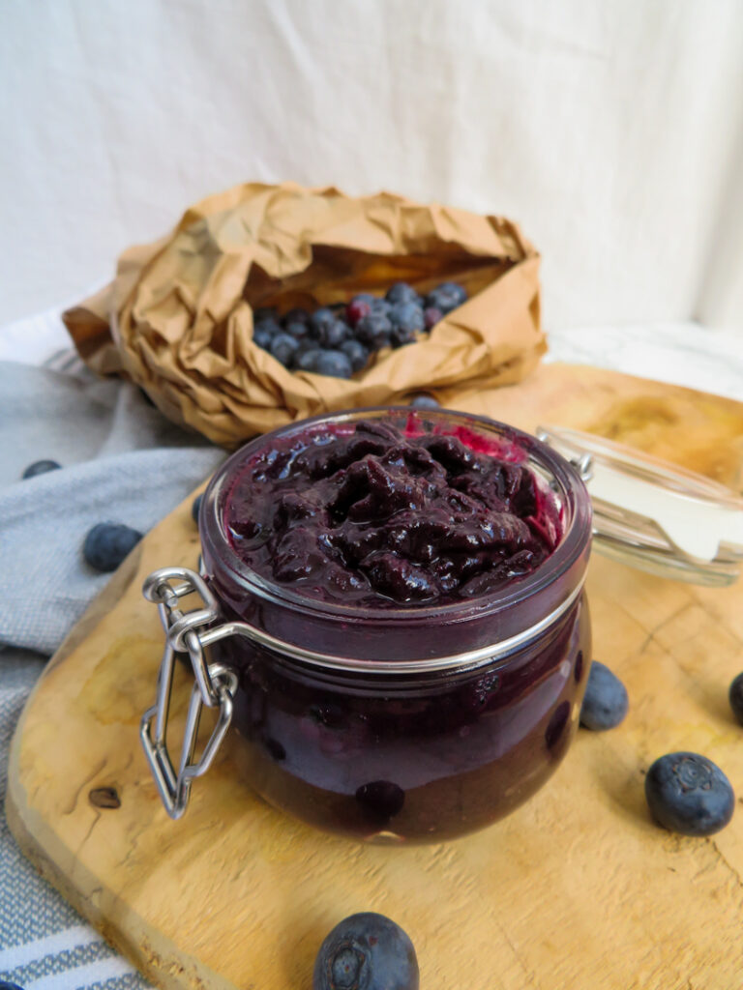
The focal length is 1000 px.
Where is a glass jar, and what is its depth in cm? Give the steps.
Pixel: (405, 671)
Edge pixels: (239, 731), (586, 606)
Size in the image = √((586 - 239)² + (731 - 606)²) = 369 px
Actual size ≈ 7.2 cm
Distance = focal length · actual size / size in the image = 1000 · 7.2 / 369 = 19.5 cm
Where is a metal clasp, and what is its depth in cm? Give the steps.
Pixel: (201, 692)
Edge pixels: (179, 817), (186, 567)
Size in the image = √((186 - 179)² + (817 - 567)²) = 250 px
Actual size ≈ 4.9 cm
Distance = focal length · actual size / size in the image = 1000 · 4.9 / 250 = 19.6 cm
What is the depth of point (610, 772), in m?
0.237
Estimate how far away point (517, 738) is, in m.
0.201
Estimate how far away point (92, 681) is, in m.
0.259
